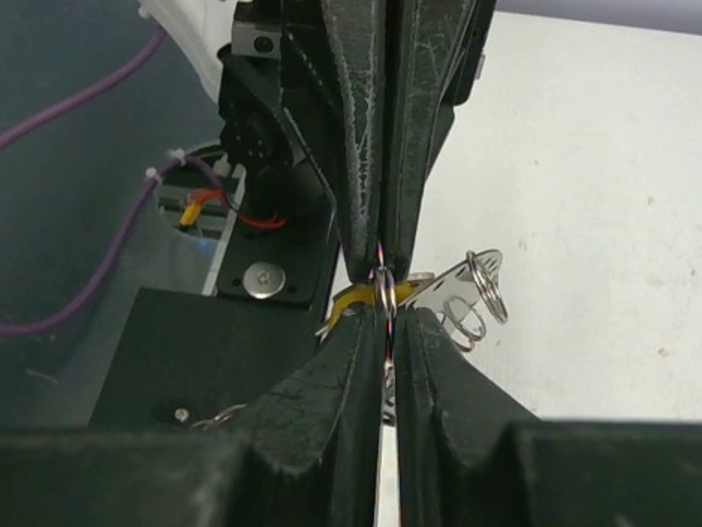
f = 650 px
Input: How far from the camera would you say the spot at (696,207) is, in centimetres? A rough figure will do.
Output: 51cm
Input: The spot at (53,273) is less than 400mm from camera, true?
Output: nope
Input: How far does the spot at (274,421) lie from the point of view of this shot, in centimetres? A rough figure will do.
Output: 8cm
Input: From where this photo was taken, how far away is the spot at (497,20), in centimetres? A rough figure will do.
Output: 64cm
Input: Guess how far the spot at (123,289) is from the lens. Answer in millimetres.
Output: 479mm
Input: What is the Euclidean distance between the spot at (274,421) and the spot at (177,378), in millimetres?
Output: 372mm
